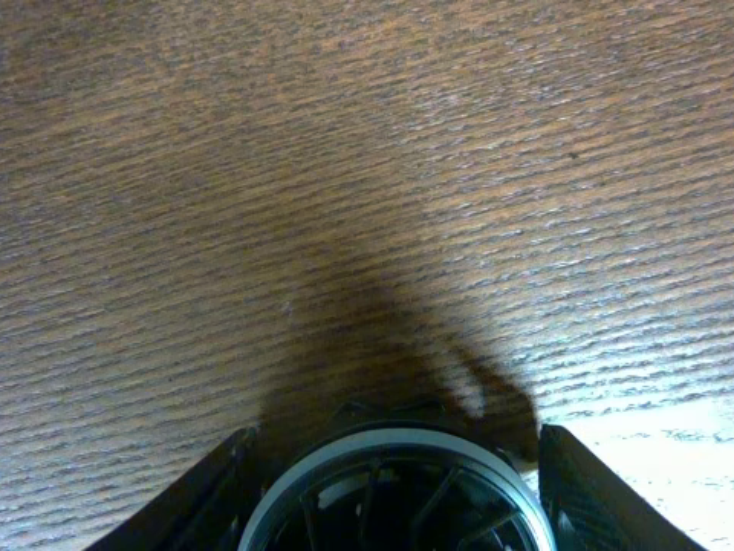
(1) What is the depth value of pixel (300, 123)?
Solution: Roughly 93 mm
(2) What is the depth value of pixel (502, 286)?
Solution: Roughly 96 mm
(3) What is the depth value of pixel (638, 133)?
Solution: Roughly 93 mm
